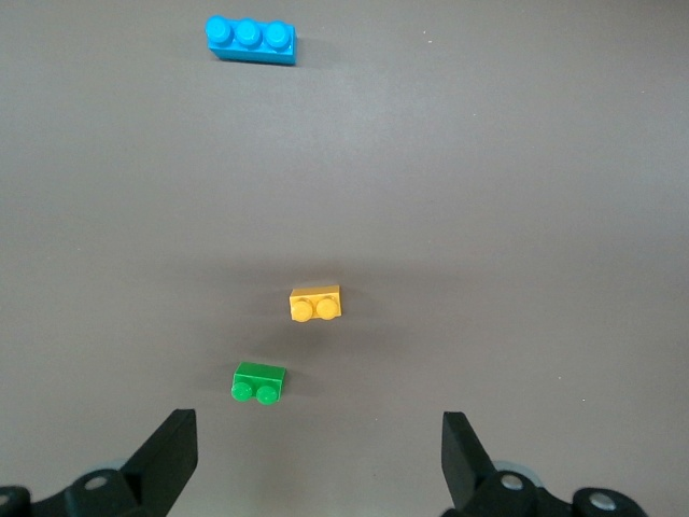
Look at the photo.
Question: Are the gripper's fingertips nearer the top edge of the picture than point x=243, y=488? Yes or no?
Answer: Yes

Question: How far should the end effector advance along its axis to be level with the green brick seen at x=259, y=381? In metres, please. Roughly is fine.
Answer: 0.36 metres

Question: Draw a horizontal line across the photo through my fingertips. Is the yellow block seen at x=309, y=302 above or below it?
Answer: Above

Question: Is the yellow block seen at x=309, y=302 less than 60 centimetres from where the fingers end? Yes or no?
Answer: Yes

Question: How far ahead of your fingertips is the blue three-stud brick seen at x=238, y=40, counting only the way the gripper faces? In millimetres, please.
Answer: 316 millimetres

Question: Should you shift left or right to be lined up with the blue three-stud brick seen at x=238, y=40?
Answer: Left

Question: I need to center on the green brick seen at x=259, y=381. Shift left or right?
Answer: Left

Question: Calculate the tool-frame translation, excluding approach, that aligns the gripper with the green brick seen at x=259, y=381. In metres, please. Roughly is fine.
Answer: Left: 0.10 metres / down: 0.12 metres

